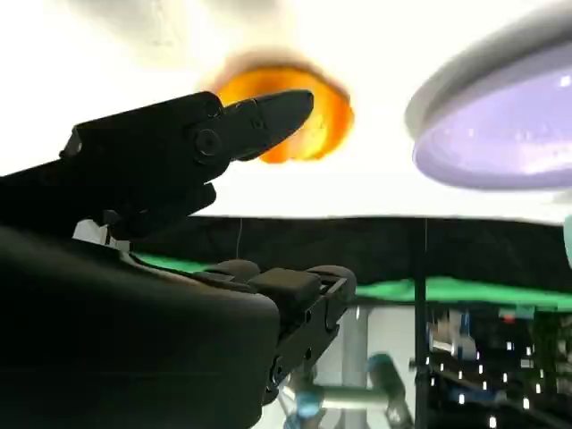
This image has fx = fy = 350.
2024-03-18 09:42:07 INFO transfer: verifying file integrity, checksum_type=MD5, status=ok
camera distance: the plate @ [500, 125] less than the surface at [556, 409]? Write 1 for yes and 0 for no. 1
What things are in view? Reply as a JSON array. ["black gripper", "round orange object", "pale purple dish", "white surface", "green strip", "blurry background items"]
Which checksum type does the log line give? The log line gives the checksum type as MD5.
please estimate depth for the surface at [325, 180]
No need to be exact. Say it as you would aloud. Thirty-nine centimetres
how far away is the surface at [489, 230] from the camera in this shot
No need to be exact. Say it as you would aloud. Eighty-three centimetres
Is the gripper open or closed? The gripper is open, with a gap between its two black fingers.
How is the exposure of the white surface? The white surface is overexposed and looks washed out.
